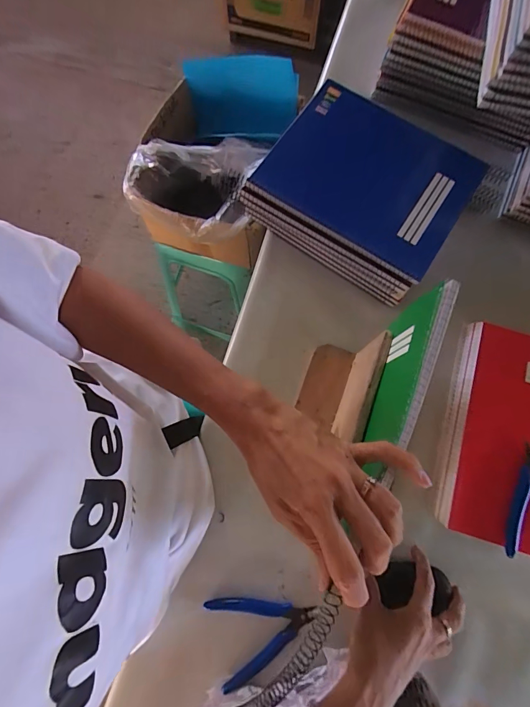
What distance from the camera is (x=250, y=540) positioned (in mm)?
435

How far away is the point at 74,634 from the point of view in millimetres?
198

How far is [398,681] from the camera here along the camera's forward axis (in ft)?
1.031

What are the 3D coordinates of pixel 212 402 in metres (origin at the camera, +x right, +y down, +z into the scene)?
(-0.042, 0.039, 0.294)

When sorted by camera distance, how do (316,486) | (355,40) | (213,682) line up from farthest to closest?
1. (355,40)
2. (213,682)
3. (316,486)

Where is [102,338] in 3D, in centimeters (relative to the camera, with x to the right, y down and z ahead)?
(-14.5, -1.3, 33.2)

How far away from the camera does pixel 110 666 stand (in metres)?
0.224

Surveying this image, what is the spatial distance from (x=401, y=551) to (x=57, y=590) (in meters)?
0.369

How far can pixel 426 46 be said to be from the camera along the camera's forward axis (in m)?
0.460

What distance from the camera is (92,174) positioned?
4.546 ft

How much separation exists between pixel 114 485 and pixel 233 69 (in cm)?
70.7

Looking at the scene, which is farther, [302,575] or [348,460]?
[302,575]

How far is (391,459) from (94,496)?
0.629ft

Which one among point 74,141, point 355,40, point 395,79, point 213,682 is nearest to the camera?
point 213,682

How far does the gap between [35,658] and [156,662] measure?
27.7 centimetres

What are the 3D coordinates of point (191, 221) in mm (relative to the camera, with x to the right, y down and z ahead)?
(-126, -228, 637)

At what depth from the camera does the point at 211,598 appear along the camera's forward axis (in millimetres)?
414

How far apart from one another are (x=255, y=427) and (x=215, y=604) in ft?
0.863

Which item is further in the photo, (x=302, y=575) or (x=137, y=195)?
(x=137, y=195)

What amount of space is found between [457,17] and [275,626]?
0.785 meters

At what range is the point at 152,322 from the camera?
12.32 inches

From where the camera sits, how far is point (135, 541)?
0.877 ft

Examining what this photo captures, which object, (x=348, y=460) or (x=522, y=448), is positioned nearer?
(x=348, y=460)
